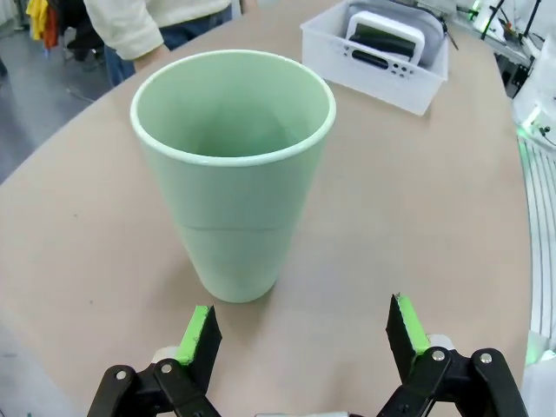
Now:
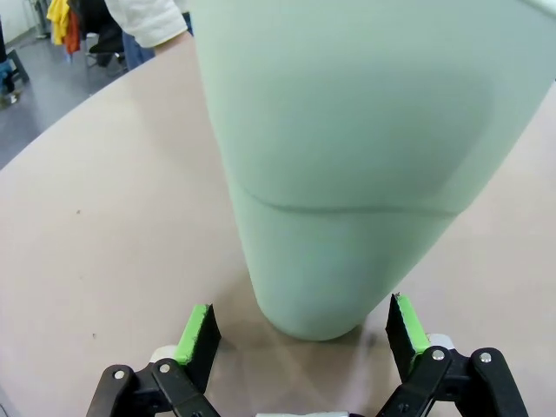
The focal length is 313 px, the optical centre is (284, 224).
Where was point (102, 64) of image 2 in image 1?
[79, 59]
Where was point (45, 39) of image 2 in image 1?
[23, 31]
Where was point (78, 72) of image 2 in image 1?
[55, 65]
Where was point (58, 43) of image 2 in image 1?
[37, 38]
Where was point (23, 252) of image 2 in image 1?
[32, 247]
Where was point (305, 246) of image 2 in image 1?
[201, 243]
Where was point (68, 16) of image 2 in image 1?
[47, 12]
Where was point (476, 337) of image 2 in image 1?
[359, 307]
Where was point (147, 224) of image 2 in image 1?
[125, 225]
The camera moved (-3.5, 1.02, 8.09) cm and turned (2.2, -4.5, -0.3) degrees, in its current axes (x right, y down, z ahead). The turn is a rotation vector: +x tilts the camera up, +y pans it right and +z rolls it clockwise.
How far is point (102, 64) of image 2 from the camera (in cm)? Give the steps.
In image 1: (79, 59)
Lens distortion: too large to triangulate
Estimated depth ≈ 189.0 cm
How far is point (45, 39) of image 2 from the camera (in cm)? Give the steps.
In image 1: (23, 31)
Lens distortion: too large to triangulate
Estimated depth ≈ 297.7 cm
